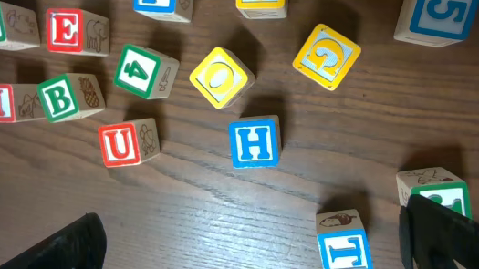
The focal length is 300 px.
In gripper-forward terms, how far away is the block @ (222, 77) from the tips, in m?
Around 0.112 meters to go.

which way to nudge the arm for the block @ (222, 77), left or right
The block @ (222, 77)? left.

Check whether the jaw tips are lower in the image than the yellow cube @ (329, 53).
Yes.

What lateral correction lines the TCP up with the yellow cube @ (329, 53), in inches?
Looks like 2.0 inches to the right.

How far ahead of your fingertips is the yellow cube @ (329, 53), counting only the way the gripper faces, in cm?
Approx. 10.4 centimeters.

